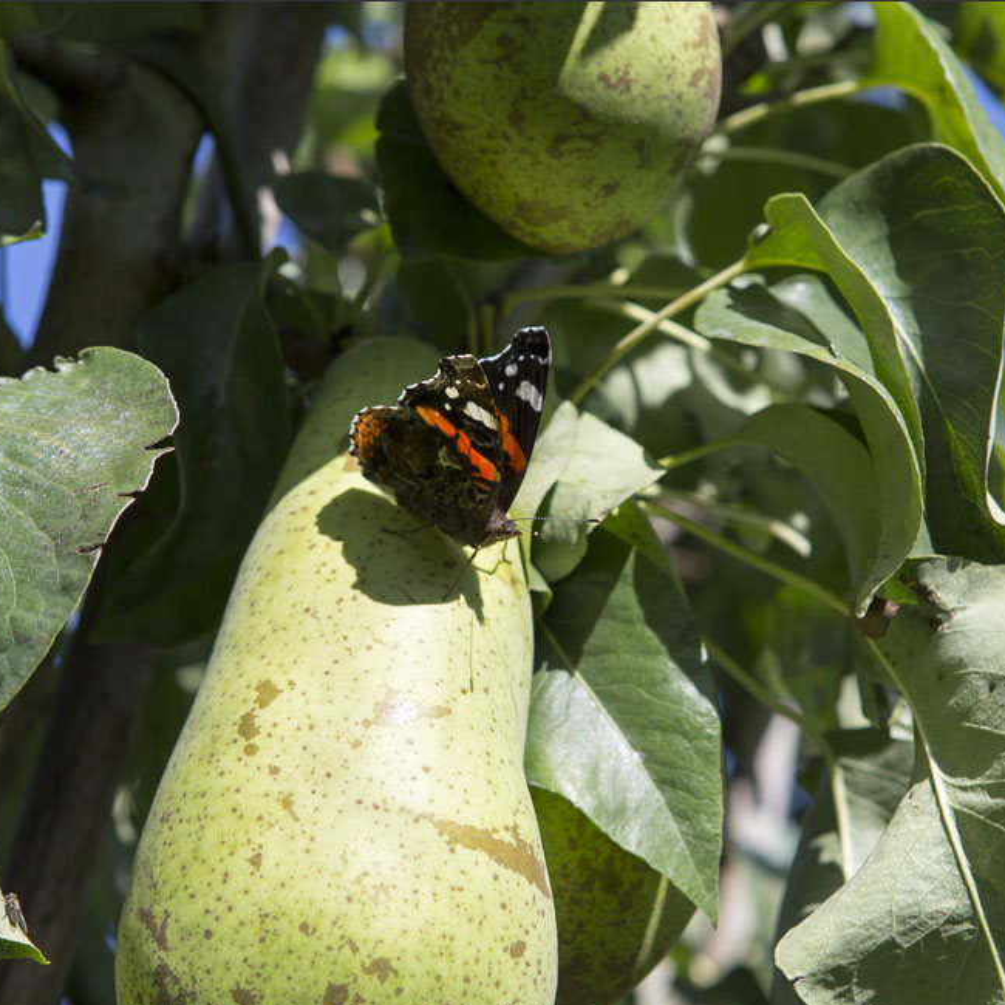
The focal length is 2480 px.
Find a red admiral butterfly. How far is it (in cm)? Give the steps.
Position in the image: (461, 438)
Edge pixels: (404, 509), (548, 336)
Size in pixels = sqrt((548 - 404)^2 + (509 - 336)^2) = 225 px
Real size: about 3.6 cm
Distance from the camera = focal length * real size / size in pixels = 2480 * 3.6 / 225 = 39.7 cm
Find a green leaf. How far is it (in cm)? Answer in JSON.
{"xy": [1004, 894], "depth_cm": 39.7}
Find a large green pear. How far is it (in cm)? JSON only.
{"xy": [345, 844], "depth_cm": 35.8}
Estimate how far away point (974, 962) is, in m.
0.40
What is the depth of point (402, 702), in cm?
37.6
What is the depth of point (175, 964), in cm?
35.7
